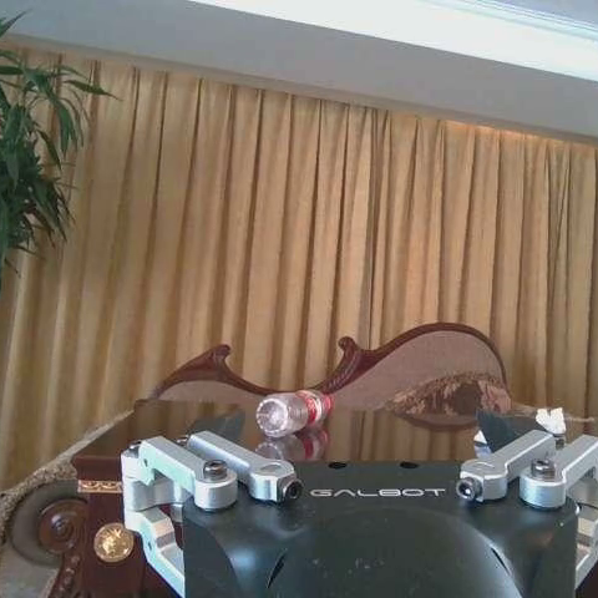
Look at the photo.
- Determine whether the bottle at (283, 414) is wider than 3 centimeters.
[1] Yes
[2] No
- [1]
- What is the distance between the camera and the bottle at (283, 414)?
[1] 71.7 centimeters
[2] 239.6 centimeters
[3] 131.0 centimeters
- [1]
